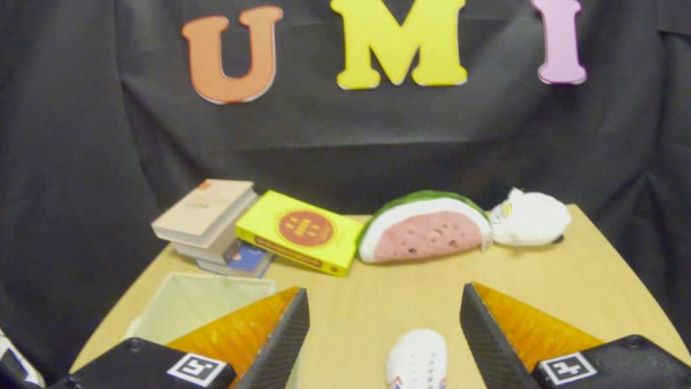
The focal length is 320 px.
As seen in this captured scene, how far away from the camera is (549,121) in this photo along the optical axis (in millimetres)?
762

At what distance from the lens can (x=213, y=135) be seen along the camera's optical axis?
94.5 cm

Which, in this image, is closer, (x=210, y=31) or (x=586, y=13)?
(x=586, y=13)

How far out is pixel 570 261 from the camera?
550 mm

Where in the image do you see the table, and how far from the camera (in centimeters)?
(379, 292), 60.5 centimeters

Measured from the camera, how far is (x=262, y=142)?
0.927 m

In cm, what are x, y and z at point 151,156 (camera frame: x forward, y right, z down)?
(100.0, -71.5, -13.2)

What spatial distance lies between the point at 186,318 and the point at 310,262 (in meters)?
0.297

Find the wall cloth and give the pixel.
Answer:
(42, 142)

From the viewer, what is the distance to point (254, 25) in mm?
772

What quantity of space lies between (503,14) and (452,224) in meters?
0.648

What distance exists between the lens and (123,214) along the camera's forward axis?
90.8 centimetres

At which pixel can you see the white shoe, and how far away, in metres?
[417, 381], 0.354 metres

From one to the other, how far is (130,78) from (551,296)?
139.9cm

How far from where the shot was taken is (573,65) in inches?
26.17

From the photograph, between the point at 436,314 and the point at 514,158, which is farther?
the point at 514,158

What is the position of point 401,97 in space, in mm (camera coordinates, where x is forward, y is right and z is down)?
(802, 144, -293)

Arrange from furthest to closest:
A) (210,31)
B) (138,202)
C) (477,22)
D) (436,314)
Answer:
(138,202) > (210,31) > (477,22) > (436,314)

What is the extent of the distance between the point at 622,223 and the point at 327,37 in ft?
4.147

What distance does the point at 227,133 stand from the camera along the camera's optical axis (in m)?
0.934
